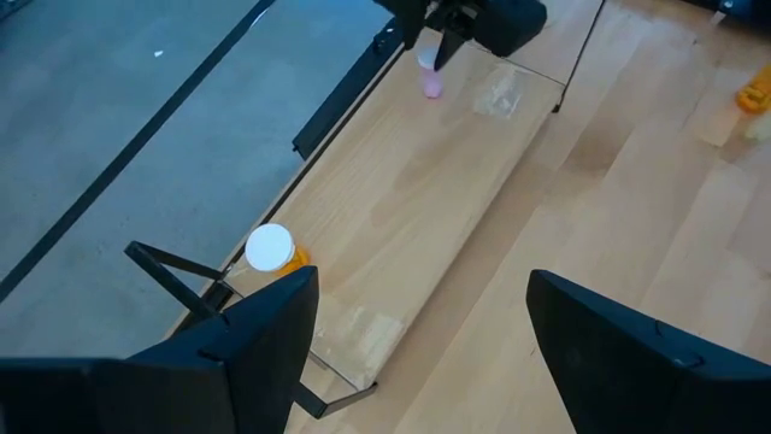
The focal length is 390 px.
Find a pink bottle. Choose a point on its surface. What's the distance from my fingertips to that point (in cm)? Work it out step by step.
Where the fingertips would meet: at (424, 289), depth ≈ 11.0 cm
Pink bottle: at (427, 56), depth ≈ 43.7 cm
Ahead = object depth − fingertip depth = 43.7 − 11.0 = 32.7 cm
Right of the fingertips ≈ 3.3 cm
Down from the fingertips ≈ -20.5 cm
Straight-line distance = √(ahead² + right² + down²) = √(32.7² + 3.3² + (-20.5)²) = 38.7 cm
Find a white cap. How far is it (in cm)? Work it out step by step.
Pixel: (269, 251)
Edges: (249, 263), (288, 232)
Apparent size = √((288 − 249)² + (263 − 232)²) = 50 px
True size ≈ 4.6 cm
Distance from the camera = focal length × true size ÷ apparent size = 390 × 4.6 ÷ 50 = 35.9 cm
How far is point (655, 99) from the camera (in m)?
0.48
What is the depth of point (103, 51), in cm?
188.1
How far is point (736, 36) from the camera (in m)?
0.49
